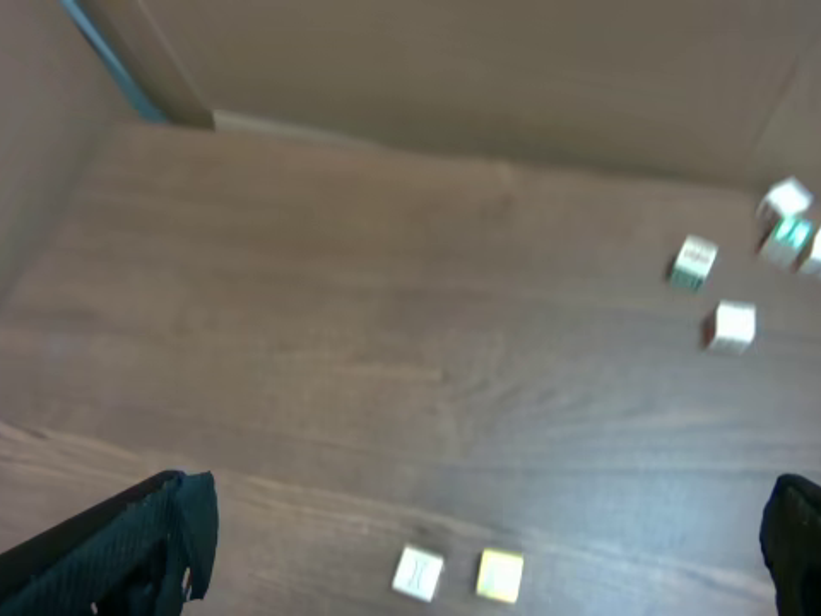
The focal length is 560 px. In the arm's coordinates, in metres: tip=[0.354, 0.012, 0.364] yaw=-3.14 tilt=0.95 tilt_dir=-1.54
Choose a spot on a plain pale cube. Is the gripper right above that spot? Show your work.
Plain pale cube: at (419, 570)
Going straight down, the gripper lands at: (483, 583)
Gap right in the image ~ -0.046 m
Gap up in the image ~ 0.008 m
Image right, in the arm's axes = (cos(yaw), sin(yaw)) = (cos(-3.14), sin(-3.14)) = (-1.000, -0.002)
Image up, in the arm's axes = (-sin(yaw), cos(yaw)) = (0.002, -1.000)
Move = gap right * image right + gap up * image up = -0.046 * (-1.000, -0.002) + 0.008 * (0.002, -1.000) = (0.046, -0.008) m
New position = tip + move = (0.354, 0.012) + (0.046, -0.008) = (0.400, 0.004) m
Distance to move = sqrt(0.046**2 + (-0.008)**2) = 0.047 m
Lined up (within 0.02 m)? 0.047 >= 0.02, so no
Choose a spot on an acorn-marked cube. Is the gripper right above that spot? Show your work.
Acorn-marked cube: at (731, 322)
Going straight down, the gripper lands at: (483, 583)
Gap right in the image ~ 0.213 m
Gap up in the image ~ 0.204 m
Image right, in the arm's axes = (cos(yaw), sin(yaw)) = (cos(-3.14), sin(-3.14)) = (-1.000, -0.002)
Image up, in the arm's axes = (-sin(yaw), cos(yaw)) = (0.002, -1.000)
Move = gap right * image right + gap up * image up = 0.213 * (-1.000, -0.002) + 0.204 * (0.002, -1.000) = (-0.213, -0.204) m
New position = tip + move = (0.354, 0.012) + (-0.213, -0.204) = (0.141, -0.192) m
Distance to move = sqrt((-0.213)**2 + (-0.204)**2) = 0.295 m
Lined up (within 0.02 m)? 0.295 >= 0.02, so no
